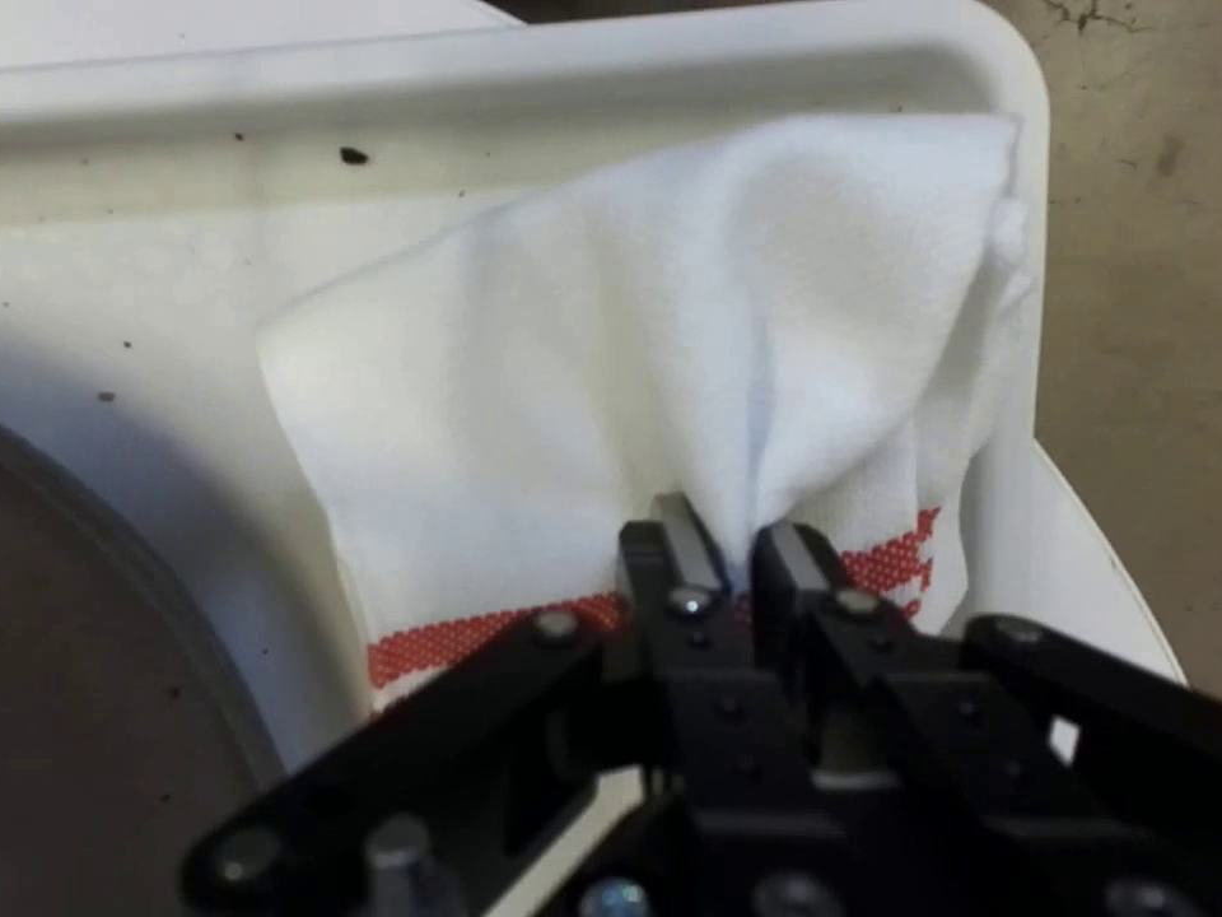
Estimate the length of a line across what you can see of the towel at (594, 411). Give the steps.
True size ≈ 13.0 cm
Edge pixels: (296, 455), (1006, 351)
Size in the image = √((1006 − 296)² + (455 − 351)²) = 718 px
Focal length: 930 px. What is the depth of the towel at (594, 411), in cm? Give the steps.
Distance from the camera = focal length × true size ÷ size in the image = 930 × 13.0 ÷ 718 = 16.8 cm
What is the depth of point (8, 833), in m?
0.274
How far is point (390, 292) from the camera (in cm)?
17.3
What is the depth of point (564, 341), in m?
0.169
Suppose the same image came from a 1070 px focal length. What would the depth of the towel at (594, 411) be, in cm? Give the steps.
Distance from the camera = focal length × true size ÷ size in the image = 1070 × 13.0 ÷ 718 = 19.4 cm
